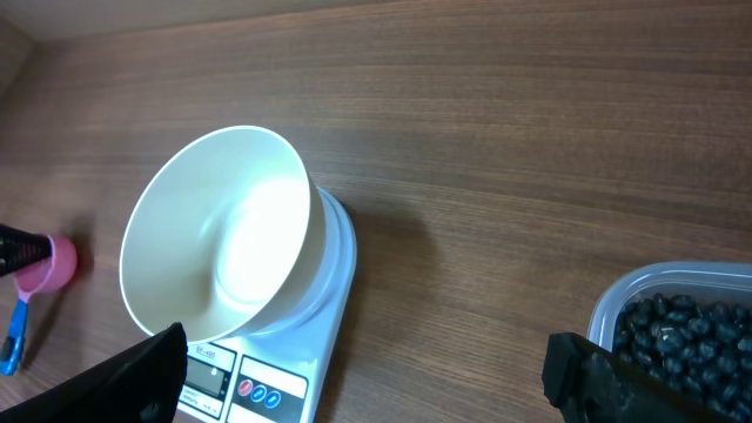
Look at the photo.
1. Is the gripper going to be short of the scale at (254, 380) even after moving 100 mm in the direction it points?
Yes.
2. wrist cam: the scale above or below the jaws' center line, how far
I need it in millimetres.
Down 181 mm.
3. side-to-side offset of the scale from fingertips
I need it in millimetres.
Left 96 mm.
